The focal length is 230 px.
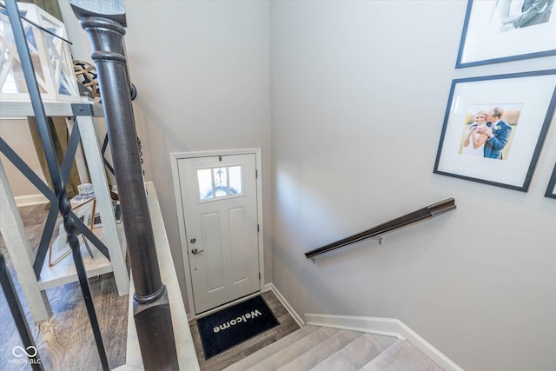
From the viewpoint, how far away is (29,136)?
2.33 metres

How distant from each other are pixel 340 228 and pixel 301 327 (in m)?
1.72

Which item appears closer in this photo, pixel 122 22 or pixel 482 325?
pixel 122 22

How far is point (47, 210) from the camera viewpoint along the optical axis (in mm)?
2119

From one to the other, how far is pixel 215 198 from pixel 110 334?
215cm

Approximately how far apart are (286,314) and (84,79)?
3.32 m

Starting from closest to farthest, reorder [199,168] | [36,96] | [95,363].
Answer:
[36,96]
[95,363]
[199,168]

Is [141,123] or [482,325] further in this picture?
[141,123]

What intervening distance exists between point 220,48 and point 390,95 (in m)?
1.93

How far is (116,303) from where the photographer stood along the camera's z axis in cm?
104

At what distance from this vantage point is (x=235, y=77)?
271 centimetres

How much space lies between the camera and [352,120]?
1.85 meters

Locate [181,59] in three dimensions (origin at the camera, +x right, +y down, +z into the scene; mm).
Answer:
(-994, -1292, 2395)

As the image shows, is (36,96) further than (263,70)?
No

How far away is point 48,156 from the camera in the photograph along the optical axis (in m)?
0.52

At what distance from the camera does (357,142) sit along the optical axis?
1.82 m

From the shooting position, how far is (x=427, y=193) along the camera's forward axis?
1.41m

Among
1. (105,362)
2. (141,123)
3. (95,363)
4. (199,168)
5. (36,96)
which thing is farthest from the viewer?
(199,168)

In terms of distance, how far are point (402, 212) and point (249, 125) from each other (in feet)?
6.70

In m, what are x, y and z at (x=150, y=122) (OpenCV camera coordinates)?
(-1.31, -0.65, 2.40)

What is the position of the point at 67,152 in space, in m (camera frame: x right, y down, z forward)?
(-0.73, -0.11, 0.81)

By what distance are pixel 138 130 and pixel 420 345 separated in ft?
9.76

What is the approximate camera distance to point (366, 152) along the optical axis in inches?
69.4
